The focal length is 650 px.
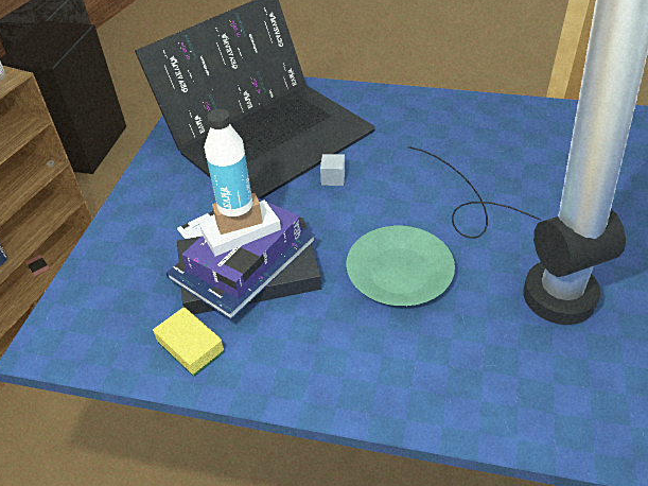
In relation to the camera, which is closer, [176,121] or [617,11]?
[617,11]

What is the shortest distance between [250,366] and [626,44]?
665 millimetres

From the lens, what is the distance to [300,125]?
139.7cm

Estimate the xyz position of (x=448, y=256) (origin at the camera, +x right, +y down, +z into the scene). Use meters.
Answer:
(0.211, 0.022, 1.108)

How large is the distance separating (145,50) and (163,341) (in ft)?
1.972

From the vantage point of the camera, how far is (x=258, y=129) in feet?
4.564

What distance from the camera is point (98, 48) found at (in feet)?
8.905

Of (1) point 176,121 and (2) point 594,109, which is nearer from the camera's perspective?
(2) point 594,109

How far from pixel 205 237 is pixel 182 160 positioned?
1.175ft

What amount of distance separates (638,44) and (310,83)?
895 millimetres

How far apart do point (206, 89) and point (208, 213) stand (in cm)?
29.6

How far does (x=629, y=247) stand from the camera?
3.708 ft

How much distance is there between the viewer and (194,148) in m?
1.358

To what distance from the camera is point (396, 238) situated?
115.3cm

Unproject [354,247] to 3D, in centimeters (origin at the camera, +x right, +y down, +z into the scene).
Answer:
(5.3, 0.8, 113.0)

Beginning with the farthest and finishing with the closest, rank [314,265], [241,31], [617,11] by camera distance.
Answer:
1. [241,31]
2. [314,265]
3. [617,11]

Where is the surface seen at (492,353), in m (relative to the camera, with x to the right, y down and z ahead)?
(0.256, 0.168, 0.992)

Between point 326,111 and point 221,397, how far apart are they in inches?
28.04

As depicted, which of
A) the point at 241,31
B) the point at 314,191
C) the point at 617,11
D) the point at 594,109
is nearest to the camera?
the point at 617,11

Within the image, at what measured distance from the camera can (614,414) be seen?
914mm

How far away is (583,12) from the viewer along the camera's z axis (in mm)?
1861

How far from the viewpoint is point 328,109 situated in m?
1.434
